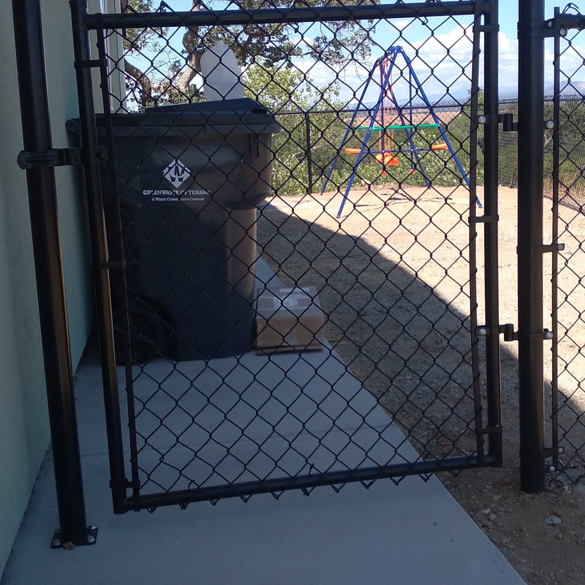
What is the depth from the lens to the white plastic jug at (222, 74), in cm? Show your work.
Edges: (217, 41), (224, 99)
Actual size across the view ≈ 32.5 cm
Size in the image = √((224 − 217)² + (99 − 41)²) = 58 px
Focal length ≈ 890 px
Depth = focal length × actual size / size in the image = 890 × 32.5 / 58 = 498.7 cm
